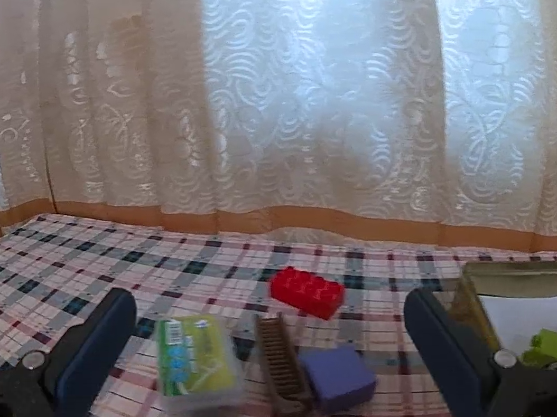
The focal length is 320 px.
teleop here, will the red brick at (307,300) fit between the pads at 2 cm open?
no

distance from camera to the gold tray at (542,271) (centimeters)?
22.5 cm

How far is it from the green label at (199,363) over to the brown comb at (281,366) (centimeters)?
5.4 cm

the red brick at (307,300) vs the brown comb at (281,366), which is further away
the red brick

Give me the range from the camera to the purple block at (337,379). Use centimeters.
17.5 cm

